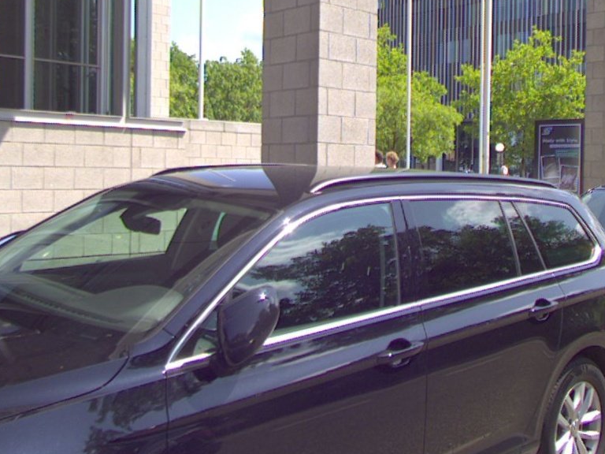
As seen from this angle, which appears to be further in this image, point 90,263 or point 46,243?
point 90,263

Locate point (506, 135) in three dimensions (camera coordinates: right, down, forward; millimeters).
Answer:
(12282, -5366, 47245)

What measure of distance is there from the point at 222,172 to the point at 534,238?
1.51m

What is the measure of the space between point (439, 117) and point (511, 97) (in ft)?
39.7

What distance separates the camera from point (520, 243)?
3470mm

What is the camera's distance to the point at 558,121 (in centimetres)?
1611

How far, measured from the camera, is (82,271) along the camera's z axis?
3629 millimetres

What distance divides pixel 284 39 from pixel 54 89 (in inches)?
203

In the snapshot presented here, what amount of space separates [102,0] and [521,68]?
139 feet

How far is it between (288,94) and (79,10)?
3604 millimetres

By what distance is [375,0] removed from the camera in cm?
604

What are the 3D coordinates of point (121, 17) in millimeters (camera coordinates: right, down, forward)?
(-2084, -2315, 8812)

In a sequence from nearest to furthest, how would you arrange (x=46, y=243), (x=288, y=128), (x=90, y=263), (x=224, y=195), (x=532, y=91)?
(x=224, y=195)
(x=46, y=243)
(x=90, y=263)
(x=288, y=128)
(x=532, y=91)

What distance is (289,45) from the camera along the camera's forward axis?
19.3 ft

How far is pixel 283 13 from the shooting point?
5.93 meters

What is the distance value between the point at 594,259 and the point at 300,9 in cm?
292

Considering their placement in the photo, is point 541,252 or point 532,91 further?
point 532,91

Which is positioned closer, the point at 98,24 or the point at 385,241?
the point at 385,241

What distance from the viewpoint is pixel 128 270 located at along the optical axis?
3.83m

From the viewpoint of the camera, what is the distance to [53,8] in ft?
29.4

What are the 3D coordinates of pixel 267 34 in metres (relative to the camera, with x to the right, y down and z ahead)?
(-0.28, -1.46, 6.08)

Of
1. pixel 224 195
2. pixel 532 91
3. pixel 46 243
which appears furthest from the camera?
pixel 532 91

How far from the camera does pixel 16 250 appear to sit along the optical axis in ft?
11.0
